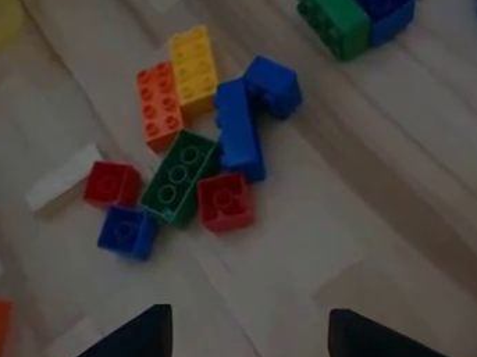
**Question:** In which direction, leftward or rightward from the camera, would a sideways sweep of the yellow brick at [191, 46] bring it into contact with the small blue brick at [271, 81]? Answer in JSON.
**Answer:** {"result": "rightward"}

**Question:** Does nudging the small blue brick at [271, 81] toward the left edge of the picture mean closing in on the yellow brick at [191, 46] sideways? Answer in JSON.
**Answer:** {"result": "yes"}

